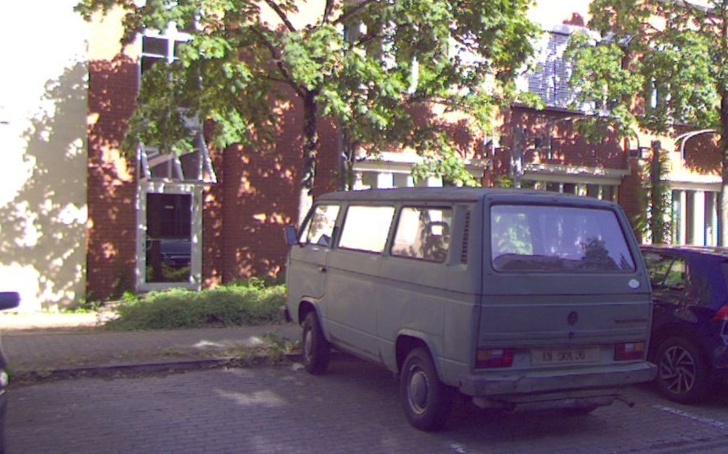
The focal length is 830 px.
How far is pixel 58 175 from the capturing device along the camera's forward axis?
16.1 m

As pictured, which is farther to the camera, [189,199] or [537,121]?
[537,121]

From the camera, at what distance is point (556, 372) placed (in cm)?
623

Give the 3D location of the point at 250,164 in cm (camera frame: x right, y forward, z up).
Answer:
(-237, 1781, 127)

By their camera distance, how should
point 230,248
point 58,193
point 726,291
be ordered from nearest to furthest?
1. point 726,291
2. point 58,193
3. point 230,248

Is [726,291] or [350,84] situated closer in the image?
[726,291]

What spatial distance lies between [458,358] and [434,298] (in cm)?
50

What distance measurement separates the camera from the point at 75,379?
320 inches

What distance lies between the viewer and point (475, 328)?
19.7 feet

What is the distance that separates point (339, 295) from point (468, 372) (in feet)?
7.44

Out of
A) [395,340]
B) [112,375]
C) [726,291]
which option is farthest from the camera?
[112,375]

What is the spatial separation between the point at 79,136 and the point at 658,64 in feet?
38.5

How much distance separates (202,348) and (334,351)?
59.0 inches

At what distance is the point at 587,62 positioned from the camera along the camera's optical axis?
17304 mm

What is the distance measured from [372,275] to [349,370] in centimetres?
170

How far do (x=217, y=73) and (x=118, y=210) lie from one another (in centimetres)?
488

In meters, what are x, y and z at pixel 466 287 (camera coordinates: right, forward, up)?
(0.75, 5.99, -0.42)

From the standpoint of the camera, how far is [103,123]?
56.5 feet

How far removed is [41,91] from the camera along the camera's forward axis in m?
16.0

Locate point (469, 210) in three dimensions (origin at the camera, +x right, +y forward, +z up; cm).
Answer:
(80, 621, 12)

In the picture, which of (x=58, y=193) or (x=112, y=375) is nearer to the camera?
(x=112, y=375)

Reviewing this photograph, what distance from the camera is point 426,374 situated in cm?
626

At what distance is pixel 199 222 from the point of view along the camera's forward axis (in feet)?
59.4
